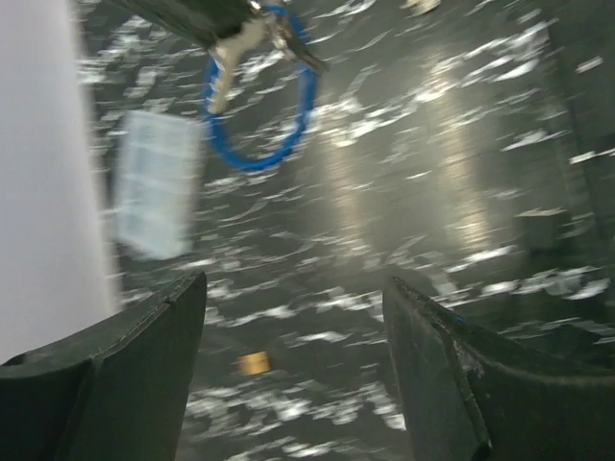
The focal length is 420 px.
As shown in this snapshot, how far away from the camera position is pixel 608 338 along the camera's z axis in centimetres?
35.3

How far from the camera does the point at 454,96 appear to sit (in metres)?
0.414

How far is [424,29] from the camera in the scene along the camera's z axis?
1.405ft

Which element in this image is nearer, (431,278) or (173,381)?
(173,381)

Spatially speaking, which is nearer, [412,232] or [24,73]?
[412,232]

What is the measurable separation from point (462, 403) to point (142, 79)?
72.1 centimetres

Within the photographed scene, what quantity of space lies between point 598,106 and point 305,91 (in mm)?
298

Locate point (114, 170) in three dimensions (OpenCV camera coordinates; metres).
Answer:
(-0.337, -0.105, 0.718)

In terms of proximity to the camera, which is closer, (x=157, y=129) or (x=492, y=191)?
(x=492, y=191)

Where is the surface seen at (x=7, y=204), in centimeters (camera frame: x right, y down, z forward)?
(-47.4, -4.2, 63.8)

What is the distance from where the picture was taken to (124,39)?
0.693 metres

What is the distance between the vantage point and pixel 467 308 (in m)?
0.413

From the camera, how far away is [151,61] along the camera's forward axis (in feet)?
2.158

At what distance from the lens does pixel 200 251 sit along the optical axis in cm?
61.1

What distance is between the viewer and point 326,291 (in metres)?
0.498

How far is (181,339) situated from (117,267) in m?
0.674

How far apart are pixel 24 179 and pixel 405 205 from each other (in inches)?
24.19
